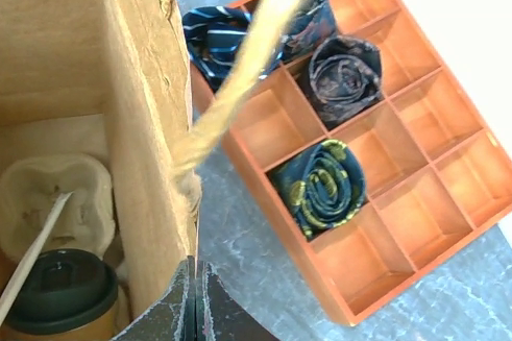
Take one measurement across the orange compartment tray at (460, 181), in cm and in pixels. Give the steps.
Actual size ≈ 26.8 cm
Edges: (258, 203), (449, 69)
Size in pixels = sqrt((449 - 258)^2 + (203 - 69)^2) = 233 px
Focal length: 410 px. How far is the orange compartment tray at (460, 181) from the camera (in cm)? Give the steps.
Depth = focal length * actual size / size in pixels = 410 * 26.8 / 233 = 47.2 cm
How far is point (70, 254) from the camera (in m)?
0.326
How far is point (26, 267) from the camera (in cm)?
29.5
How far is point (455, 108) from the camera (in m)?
0.469
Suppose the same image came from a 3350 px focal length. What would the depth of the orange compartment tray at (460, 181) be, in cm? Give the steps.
Depth = focal length * actual size / size in pixels = 3350 * 26.8 / 233 = 385.3 cm
